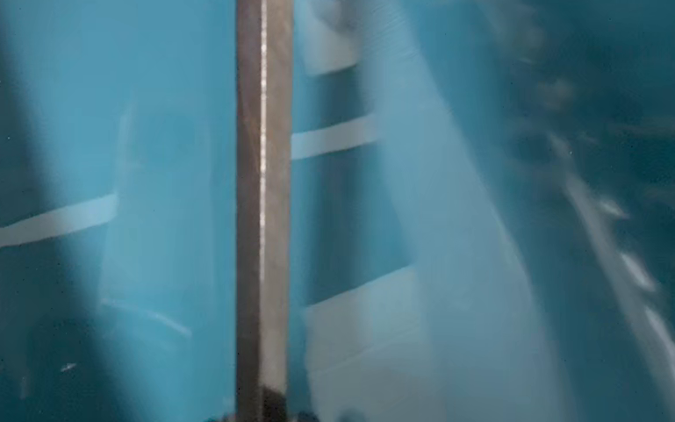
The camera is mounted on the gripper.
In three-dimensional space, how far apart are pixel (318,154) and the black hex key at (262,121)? 4.5 centimeters
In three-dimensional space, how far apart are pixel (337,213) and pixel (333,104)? 2.1 centimeters
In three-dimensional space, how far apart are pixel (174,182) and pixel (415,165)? 5.1 centimeters
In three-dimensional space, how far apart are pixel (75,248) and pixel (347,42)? 6.7 centimeters
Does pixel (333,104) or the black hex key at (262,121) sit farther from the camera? Pixel (333,104)
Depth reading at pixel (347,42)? 12.0 centimeters
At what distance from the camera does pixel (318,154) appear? 12.2 centimeters
